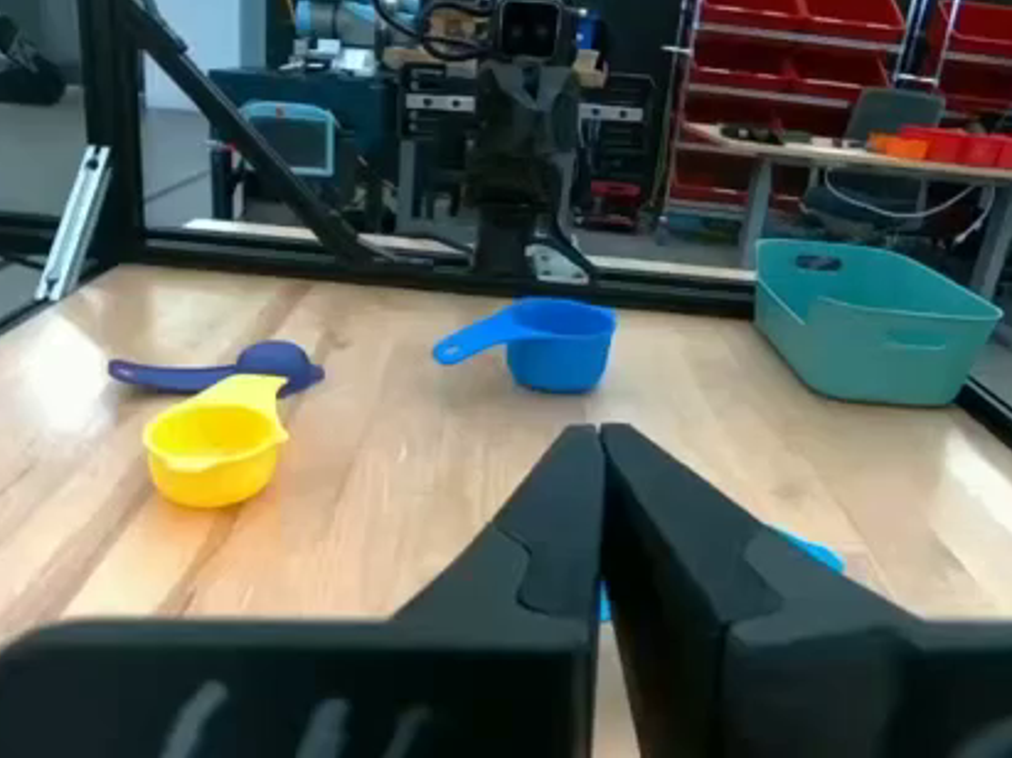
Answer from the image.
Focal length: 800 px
### Should a gripper that must stay clear of the blue cup @ column 552, row 331 avoid moving left from the yellow measuring cup @ column 212, row 439, as seen by the camera?
no

### Which way in the image should the yellow measuring cup @ column 212, row 439 be dragged so it ends up nearer the blue cup @ column 552, row 331, right or left?
right

